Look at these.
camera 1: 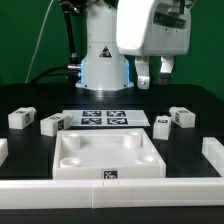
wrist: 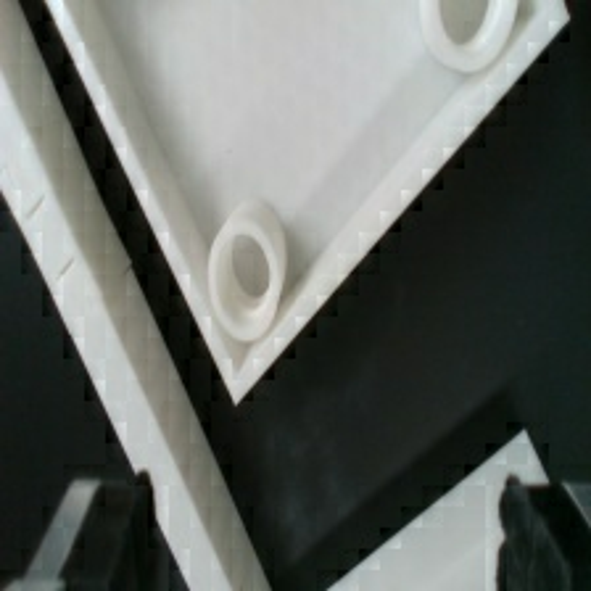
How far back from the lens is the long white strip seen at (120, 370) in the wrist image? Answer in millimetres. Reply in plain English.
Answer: 204 mm or so.
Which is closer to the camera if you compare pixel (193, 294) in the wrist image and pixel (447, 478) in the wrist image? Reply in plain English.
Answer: Pixel (193, 294) in the wrist image sits closer.
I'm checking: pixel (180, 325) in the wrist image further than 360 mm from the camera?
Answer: no
